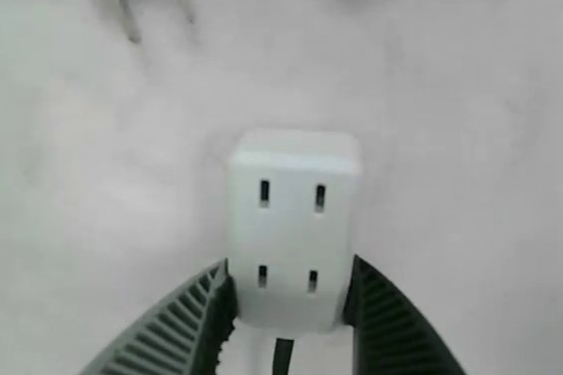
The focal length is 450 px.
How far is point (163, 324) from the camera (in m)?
0.099
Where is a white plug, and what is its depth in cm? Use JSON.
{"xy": [293, 179], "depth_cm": 9.6}
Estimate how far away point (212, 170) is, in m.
0.122
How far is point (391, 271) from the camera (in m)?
0.138
